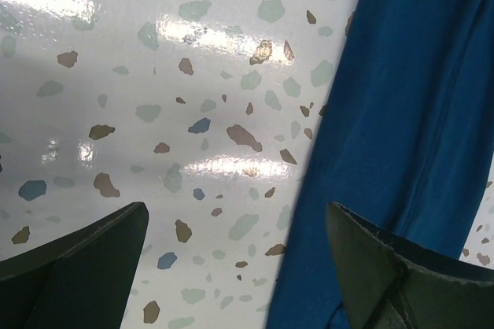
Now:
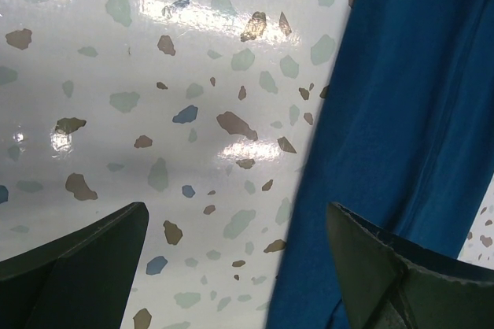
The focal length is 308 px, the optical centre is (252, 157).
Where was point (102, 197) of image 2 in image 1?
[124, 195]
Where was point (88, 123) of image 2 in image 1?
[116, 130]
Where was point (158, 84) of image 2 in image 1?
[177, 99]
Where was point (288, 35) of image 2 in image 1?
[291, 60]
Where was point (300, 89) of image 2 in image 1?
[301, 107]
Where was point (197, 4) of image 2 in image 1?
[213, 33]
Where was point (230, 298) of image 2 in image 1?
[233, 297]
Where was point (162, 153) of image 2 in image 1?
[177, 158]
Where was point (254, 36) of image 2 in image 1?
[261, 60]
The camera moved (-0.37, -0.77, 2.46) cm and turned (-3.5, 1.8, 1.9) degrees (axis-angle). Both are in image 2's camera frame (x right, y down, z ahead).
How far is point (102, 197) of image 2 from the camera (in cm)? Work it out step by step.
Match in image 1: (124, 195)
Lens distortion: small
With the camera's turn undone = (124, 195) rotated by (3.5, -1.8, -1.9) degrees = (114, 181)
Shift in y = 181 − 197 = -16 px
Pixels from centre = 181 − 157 = 24 px
Depth = (focal length × move down − pixels from centre × move ahead) ÷ shift = (308 × (-0.77) − 24 × 2.46) ÷ (-16) = (-237.16 − 59.04) ÷ (-16) = -296.2 ÷ (-16) = 18.5 cm
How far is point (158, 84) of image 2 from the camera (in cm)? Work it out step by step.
Match in image 1: (177, 99)
Lens distortion: small
With the camera's turn undone = (177, 99) rotated by (3.5, -1.8, -1.9) degrees = (163, 81)
Shift in x = 163 − 158 = 5 px, too small to triangulate
Depth by eye ≈ 17.0 cm
